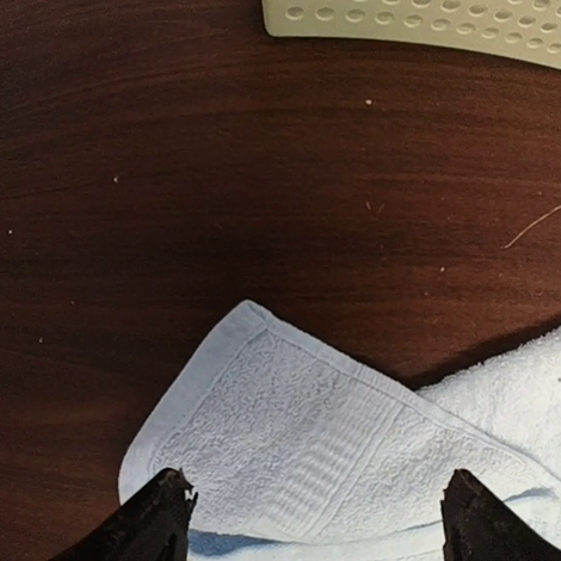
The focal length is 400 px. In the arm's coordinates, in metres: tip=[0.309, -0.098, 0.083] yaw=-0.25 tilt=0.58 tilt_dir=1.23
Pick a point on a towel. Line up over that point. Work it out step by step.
Towel: at (314, 458)
Where the gripper would land: (304, 436)
Offset right in the image ≈ 0.004 m
Offset up in the image ≈ -0.009 m
Image right, in the arm's axes = (cos(yaw), sin(yaw)) = (cos(-0.25), sin(-0.25)) = (0.969, -0.247)
Image up, in the arm's axes = (-sin(yaw), cos(yaw)) = (0.247, 0.969)
Move = offset right · image right + offset up · image up = 0.004 · (0.969, -0.247) + (-0.009) · (0.247, 0.969) = (0.002, -0.010) m
New position = tip + move = (0.309, -0.098) + (0.002, -0.010) = (0.311, -0.108) m
Length of the move = √(0.002² + (-0.010)²) = 0.010 m
Lined up before moving (within 0.02 m)? 0.010 < 0.02, so yes
